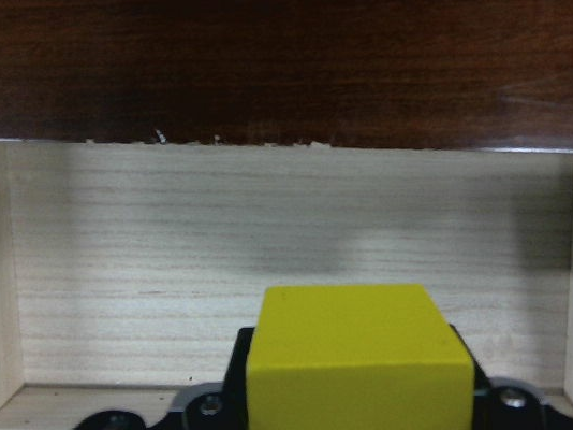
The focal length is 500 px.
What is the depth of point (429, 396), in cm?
10.6
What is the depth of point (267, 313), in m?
0.129
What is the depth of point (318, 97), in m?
0.166
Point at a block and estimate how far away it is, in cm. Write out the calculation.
Position in the image: (360, 357)
Endpoints: (248, 357), (470, 357)
Size in pixels = 470 - 248 = 222 px
Physical size ≈ 4.9 cm
Depth = focal length · physical size / size in pixels = 500 · 4.9 / 222 = 11.0 cm
